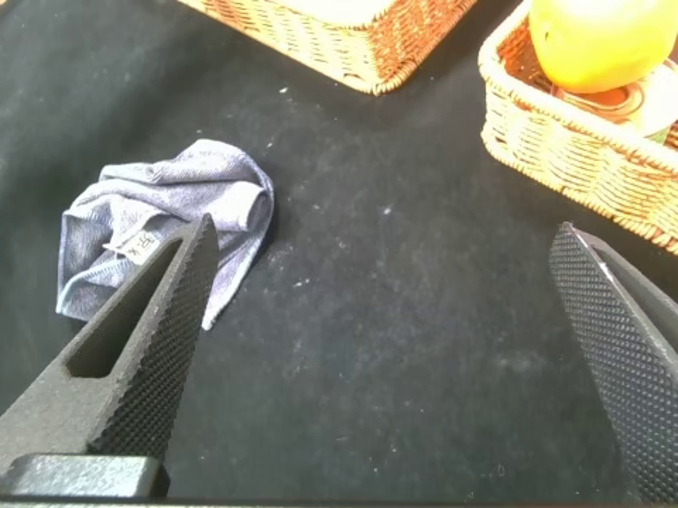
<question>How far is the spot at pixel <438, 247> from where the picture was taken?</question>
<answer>Its depth is about 28.4 cm.</answer>
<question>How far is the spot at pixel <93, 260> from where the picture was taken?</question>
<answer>Its depth is about 32.7 cm.</answer>
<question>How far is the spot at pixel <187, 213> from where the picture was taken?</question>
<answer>Its depth is about 30.5 cm.</answer>
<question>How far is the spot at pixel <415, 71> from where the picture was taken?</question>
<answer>Its depth is about 35.2 cm.</answer>
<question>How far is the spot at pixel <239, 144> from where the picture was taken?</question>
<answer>Its depth is about 37.2 cm.</answer>
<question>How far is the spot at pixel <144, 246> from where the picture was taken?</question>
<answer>Its depth is about 29.7 cm.</answer>
